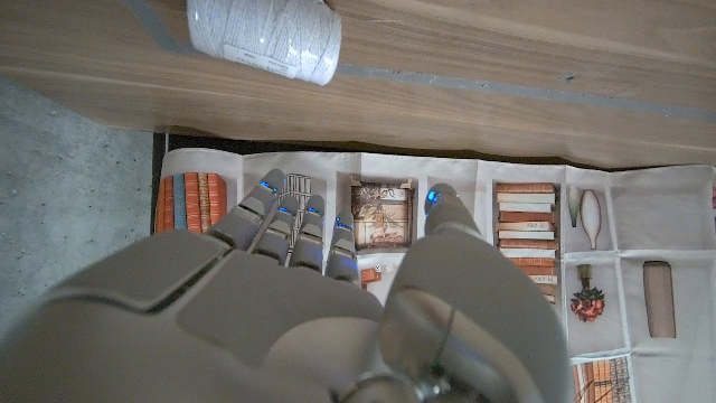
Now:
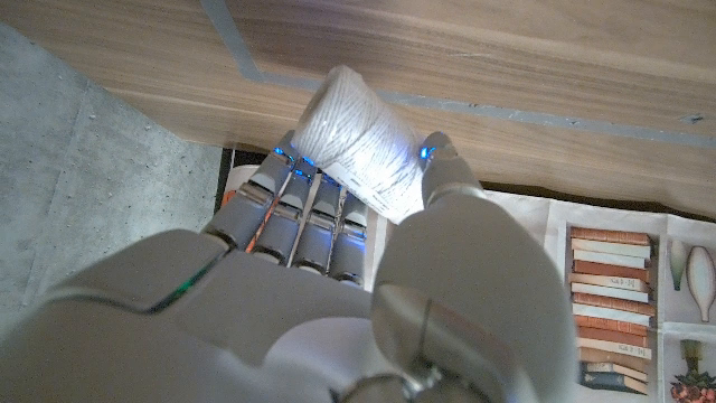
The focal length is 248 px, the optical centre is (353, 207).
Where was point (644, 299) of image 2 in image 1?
[551, 237]
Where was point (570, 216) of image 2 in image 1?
[494, 174]
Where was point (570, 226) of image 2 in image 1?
[495, 183]
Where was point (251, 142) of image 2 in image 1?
[186, 124]
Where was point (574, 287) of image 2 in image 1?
[500, 234]
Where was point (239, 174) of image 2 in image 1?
[175, 158]
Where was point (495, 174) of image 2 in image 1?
[431, 140]
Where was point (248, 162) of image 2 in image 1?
[185, 146]
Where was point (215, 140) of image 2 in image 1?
[142, 124]
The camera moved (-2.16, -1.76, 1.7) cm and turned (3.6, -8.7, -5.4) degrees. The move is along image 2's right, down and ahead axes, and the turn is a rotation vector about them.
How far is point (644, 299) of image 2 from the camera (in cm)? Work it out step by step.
In image 1: (551, 237)
Lens distortion: small, but non-square pixels can throw off triangulation
Depth ≈ 43.7 cm
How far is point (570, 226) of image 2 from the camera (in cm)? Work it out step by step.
In image 1: (495, 183)
Lens distortion: small
With the camera's turn undone = (495, 183) rotated by (-3.6, 8.7, 5.4) degrees = (551, 214)
Parallax in x = 551 - 570 = -19 px
Pixels from centre = 551 - 353 = 198 px
Depth = (focal length * move right - pixels from centre * move ahead) / parallax = (248 * (-2.16) - 198 * 1.7) / (-19) = (-535.68 - 336.6) / (-19) = -872.28 / (-19) = 45.9 cm
